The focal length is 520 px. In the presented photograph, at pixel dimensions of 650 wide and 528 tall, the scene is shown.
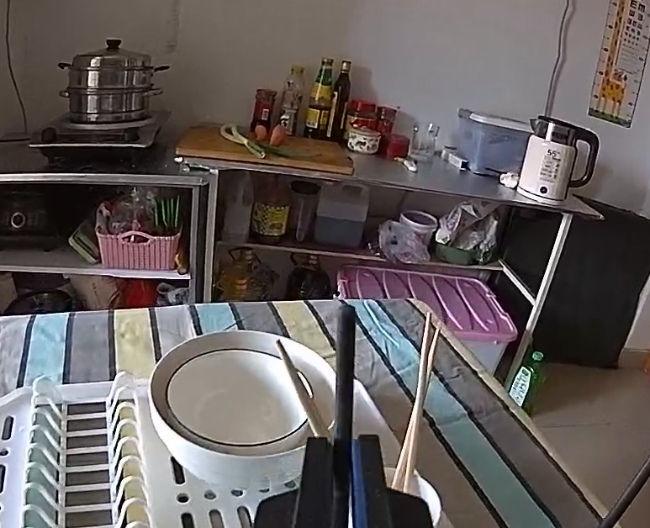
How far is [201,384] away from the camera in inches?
16.22

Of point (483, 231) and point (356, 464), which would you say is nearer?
point (356, 464)

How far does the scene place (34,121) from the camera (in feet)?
4.847

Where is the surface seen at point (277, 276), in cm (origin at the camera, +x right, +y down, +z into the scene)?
(-16.1, 4.1, 176.9)

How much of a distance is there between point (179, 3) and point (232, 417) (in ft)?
4.729

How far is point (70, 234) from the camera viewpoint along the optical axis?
4.274 ft

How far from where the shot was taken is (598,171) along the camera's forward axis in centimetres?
183.9

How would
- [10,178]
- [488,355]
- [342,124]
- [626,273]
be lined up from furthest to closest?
1. [626,273]
2. [342,124]
3. [488,355]
4. [10,178]

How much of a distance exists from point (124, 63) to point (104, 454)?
1117mm

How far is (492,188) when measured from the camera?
141.0cm

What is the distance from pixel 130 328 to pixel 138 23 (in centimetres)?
125.0

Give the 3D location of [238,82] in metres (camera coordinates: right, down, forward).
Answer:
(-0.273, -0.575, 1.552)

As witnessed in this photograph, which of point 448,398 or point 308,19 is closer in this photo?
point 448,398

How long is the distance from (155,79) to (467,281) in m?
1.233

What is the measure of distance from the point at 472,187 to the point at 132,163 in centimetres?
90.7

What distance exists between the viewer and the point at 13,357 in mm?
487

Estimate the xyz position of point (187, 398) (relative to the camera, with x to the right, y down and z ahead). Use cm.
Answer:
(-11.0, 10.6, 39.2)

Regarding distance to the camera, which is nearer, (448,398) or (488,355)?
(448,398)

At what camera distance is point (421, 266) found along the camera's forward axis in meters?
1.733

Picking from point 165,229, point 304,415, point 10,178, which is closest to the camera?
point 304,415

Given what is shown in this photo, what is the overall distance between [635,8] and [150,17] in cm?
173.3

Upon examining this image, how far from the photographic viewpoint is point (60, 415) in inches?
16.37

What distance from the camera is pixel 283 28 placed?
1.503m
